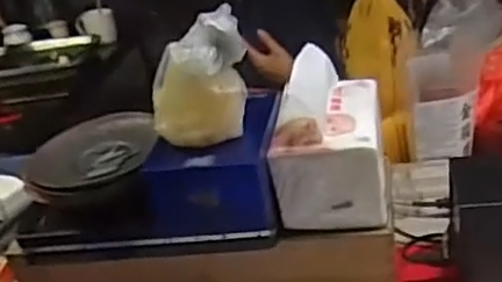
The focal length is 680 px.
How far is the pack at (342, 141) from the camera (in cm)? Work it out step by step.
Edge pixels: (313, 44), (328, 230)
Real size ≈ 16.3 cm
Apparent size = √((328 − 313)² + (230 − 44)²) = 187 px
Depth = focal length × real size / apparent size = 680 × 16.3 / 187 = 59.3 cm
